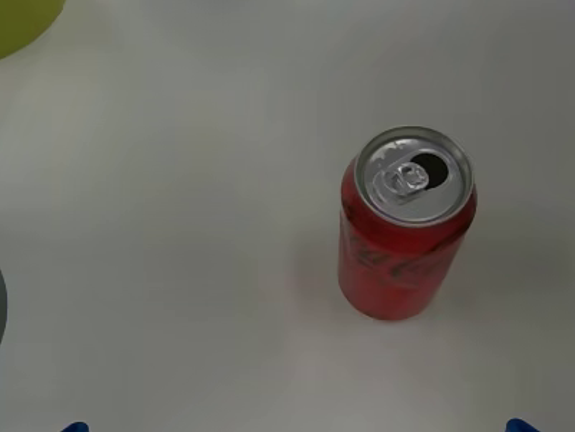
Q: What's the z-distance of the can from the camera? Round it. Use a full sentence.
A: In this image, the depth of the can is roughly 10 in.
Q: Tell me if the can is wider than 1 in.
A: yes
